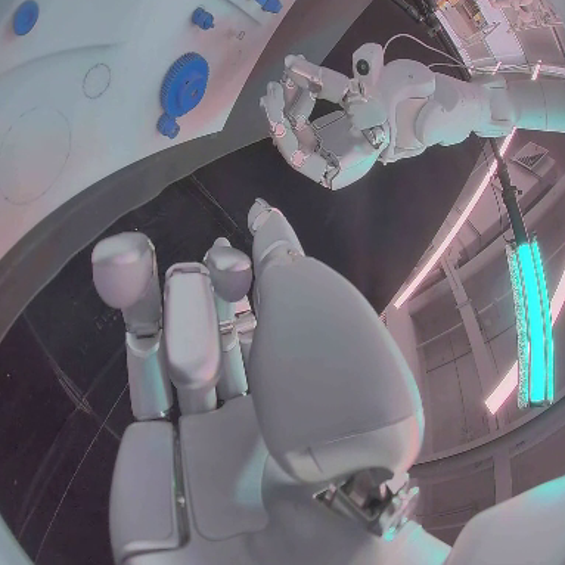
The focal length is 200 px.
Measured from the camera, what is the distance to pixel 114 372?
500 millimetres

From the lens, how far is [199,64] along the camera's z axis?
0.144 m

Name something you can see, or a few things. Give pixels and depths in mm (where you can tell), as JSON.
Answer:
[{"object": "blue gear", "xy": [186, 78], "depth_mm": 143}, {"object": "task board", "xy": [68, 83]}]

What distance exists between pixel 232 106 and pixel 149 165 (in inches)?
6.96

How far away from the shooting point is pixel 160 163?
0.750 feet

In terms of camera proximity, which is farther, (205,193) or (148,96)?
(205,193)

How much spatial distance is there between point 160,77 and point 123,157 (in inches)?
3.12

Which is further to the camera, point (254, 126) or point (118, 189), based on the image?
point (254, 126)

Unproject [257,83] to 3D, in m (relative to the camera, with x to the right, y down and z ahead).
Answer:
(-0.048, -0.301, 0.298)

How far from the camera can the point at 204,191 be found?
879 mm

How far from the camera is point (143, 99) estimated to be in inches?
5.09

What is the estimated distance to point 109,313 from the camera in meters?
0.514

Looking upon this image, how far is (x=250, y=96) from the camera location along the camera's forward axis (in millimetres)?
319

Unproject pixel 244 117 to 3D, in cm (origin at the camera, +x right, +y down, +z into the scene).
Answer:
(-8.4, -28.8, 36.8)

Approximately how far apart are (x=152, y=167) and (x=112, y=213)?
7.4cm

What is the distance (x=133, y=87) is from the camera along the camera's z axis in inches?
4.33

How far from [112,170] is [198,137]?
160mm

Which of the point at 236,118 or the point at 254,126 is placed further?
the point at 254,126
